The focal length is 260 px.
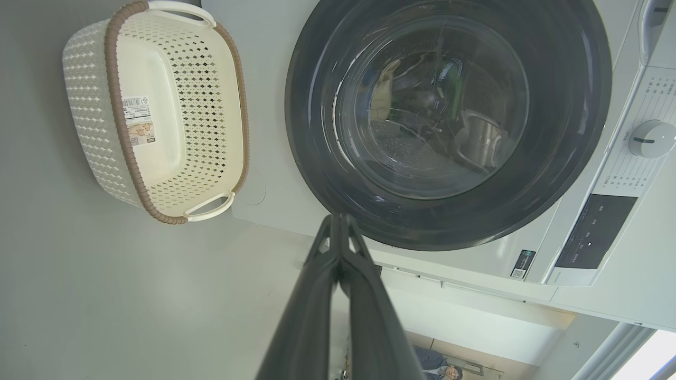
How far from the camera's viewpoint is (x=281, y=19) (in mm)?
434

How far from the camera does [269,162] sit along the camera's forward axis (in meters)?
0.531

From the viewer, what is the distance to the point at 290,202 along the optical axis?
55.0cm
